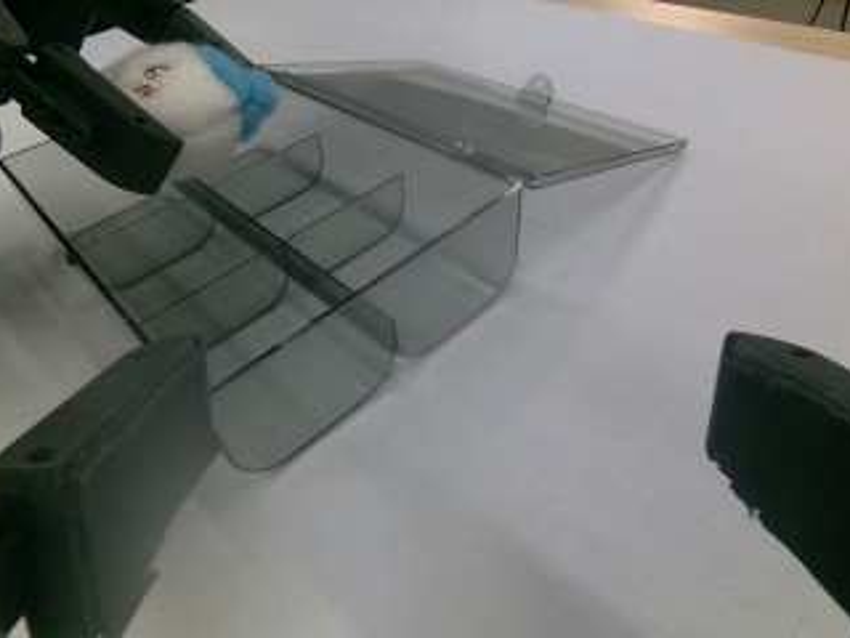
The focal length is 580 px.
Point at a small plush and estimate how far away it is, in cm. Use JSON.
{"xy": [211, 99], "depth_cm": 16.1}
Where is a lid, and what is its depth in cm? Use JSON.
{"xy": [540, 139], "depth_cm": 29.1}
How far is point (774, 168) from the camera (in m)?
0.25
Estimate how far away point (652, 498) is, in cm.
15.4
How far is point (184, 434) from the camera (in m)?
0.08
